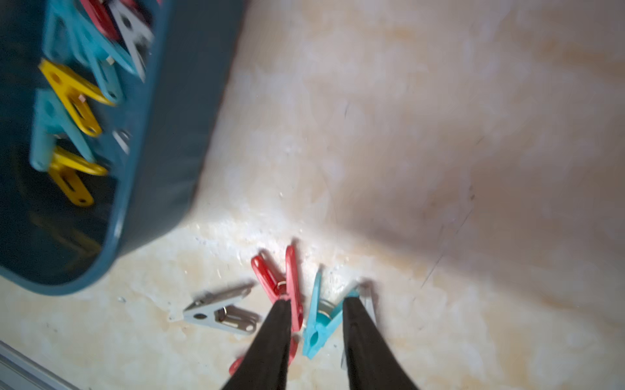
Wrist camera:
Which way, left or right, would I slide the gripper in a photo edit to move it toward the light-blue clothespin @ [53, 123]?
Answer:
left
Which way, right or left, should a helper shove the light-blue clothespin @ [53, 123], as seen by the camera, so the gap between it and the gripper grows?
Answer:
left
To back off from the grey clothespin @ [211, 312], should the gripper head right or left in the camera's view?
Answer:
right
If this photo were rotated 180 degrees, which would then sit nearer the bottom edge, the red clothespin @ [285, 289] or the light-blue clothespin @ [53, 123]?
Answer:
the light-blue clothespin
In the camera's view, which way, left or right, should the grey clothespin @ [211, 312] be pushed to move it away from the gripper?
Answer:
left
